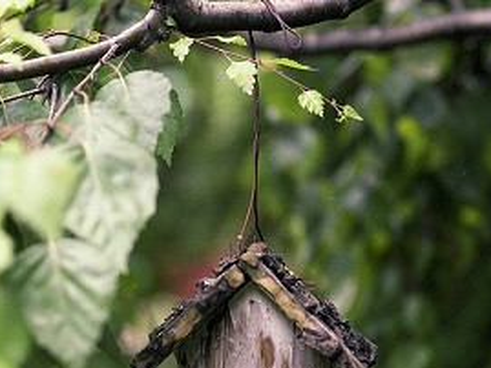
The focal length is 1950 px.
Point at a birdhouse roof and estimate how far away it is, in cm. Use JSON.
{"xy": [285, 299], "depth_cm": 121.0}
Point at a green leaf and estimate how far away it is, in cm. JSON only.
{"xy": [119, 163], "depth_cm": 89.7}
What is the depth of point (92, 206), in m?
0.88
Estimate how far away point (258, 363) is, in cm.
123.4
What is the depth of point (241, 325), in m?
1.23
